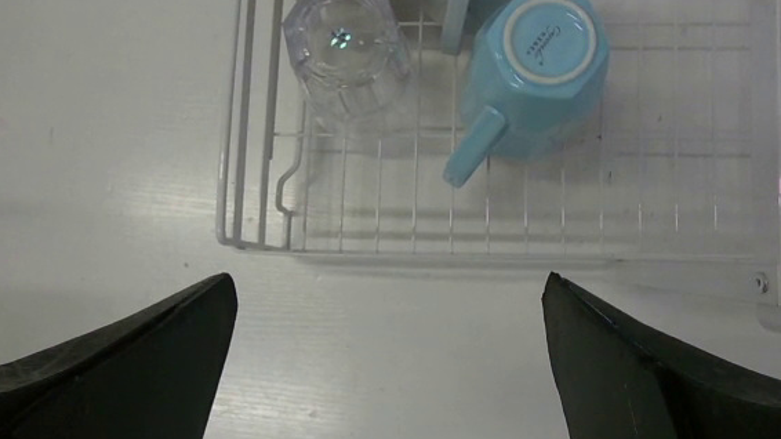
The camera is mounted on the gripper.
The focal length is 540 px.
Question: Fingertips to the light blue handled mug at [540, 61], what's the distance? Tell me briefly.
Answer: It measures 7.0 inches.

Question: What direction, left or right, puts the gripper in line with the white dish rack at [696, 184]? Tell me briefly.
Answer: Right, no doubt.

Question: How far away along the pointing direction is the white dish rack from the gripper fingertips? Tell me briefly.
Answer: 8.4 inches more.

